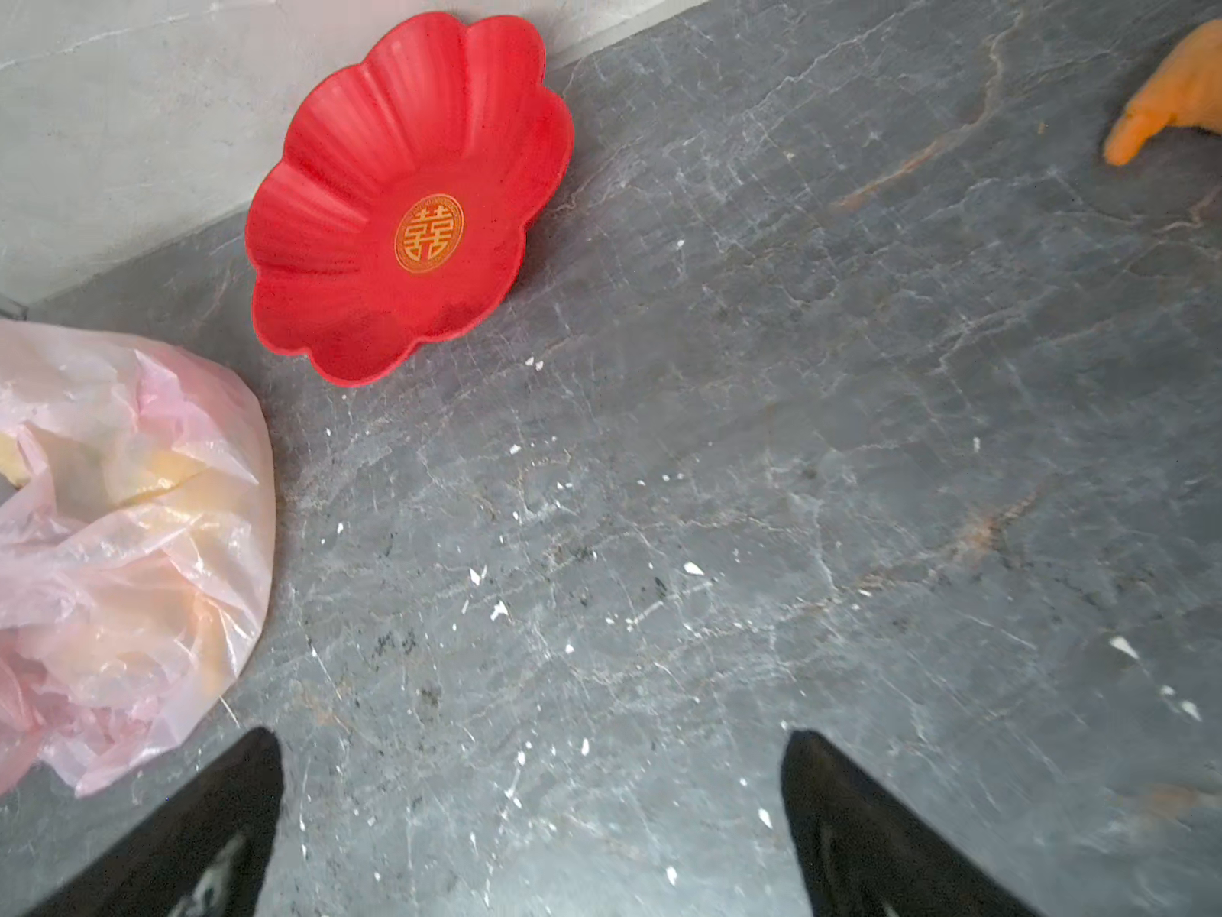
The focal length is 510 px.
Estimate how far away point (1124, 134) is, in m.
0.229
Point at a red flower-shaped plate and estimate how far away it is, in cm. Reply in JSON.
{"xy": [405, 199], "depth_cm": 39.8}
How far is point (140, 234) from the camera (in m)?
0.522
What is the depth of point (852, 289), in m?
0.266
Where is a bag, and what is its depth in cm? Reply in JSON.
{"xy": [72, 555], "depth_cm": 28.8}
